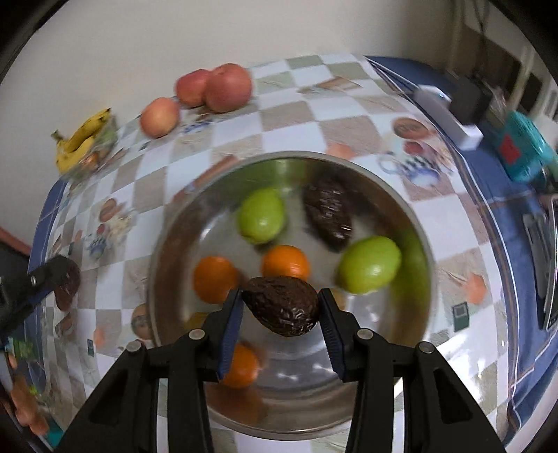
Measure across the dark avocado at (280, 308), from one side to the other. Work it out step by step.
True span ~ 3.1 cm
Opposite edges: (279, 276), (281, 335)
Span in pixels = sqrt((281 - 279)**2 + (335 - 276)**2) = 59 px
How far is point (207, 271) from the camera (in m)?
0.156
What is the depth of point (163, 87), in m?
0.332
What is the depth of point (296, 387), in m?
0.141
